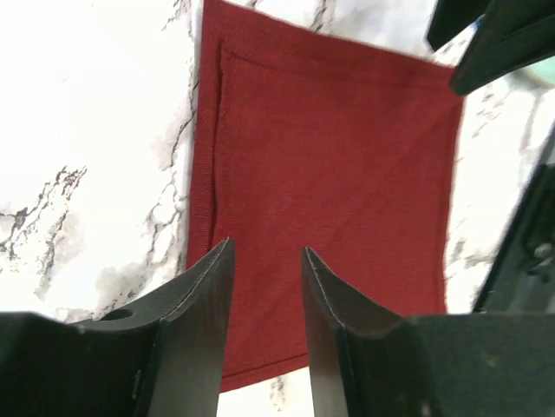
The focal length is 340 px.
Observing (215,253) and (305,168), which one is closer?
(215,253)

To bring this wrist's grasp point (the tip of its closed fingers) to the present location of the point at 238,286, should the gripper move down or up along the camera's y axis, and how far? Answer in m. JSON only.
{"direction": "down", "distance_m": 0.031}

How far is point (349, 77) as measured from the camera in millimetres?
257

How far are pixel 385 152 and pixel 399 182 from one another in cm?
3.0

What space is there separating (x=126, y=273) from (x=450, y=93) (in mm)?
307

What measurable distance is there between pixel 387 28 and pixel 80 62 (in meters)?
0.229

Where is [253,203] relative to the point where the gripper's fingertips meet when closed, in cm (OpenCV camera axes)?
(-1.1, -2.5, 8.2)

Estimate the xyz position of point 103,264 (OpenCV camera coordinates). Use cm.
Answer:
(-10.1, 3.0, 19.4)

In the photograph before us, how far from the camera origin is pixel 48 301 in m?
0.183

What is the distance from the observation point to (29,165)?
17.4 cm

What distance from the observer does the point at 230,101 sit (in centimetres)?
21.7

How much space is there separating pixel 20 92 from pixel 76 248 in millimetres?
85

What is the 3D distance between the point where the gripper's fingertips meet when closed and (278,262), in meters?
0.096

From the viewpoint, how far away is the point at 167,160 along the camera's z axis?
0.675ft

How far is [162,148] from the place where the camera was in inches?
8.02

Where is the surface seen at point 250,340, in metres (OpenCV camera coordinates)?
(-0.021, 0.089, 0.236)

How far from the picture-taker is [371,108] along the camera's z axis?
10.63 inches

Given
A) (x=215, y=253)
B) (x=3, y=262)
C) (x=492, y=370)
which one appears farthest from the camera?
(x=3, y=262)

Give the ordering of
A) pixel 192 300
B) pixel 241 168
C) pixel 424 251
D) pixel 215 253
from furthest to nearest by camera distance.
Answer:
1. pixel 424 251
2. pixel 241 168
3. pixel 215 253
4. pixel 192 300

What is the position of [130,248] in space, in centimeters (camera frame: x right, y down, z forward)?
(-8.8, 2.1, 20.0)

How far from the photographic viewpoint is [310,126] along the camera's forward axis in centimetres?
24.6

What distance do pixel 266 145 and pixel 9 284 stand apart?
16.6 centimetres

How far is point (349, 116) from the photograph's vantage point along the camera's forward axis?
0.857 ft

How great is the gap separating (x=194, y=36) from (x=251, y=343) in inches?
8.01

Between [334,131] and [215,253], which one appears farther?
[334,131]

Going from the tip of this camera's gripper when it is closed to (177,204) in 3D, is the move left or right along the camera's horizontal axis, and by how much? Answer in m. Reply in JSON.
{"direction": "left", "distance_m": 0.057}

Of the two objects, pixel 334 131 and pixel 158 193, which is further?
pixel 334 131
